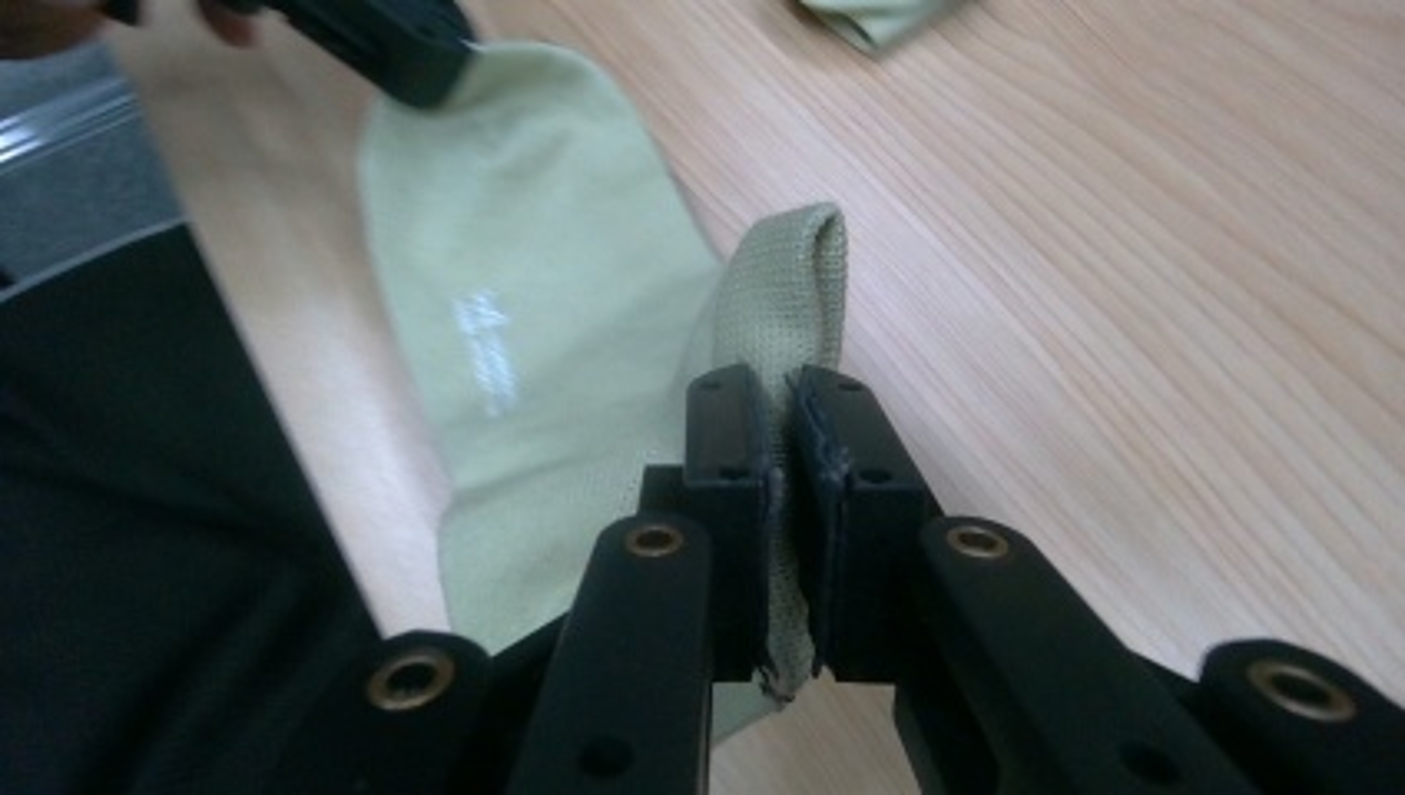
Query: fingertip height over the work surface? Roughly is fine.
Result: 7 centimetres
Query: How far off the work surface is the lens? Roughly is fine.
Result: 18 centimetres
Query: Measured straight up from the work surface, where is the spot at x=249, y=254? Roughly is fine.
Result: 0 centimetres
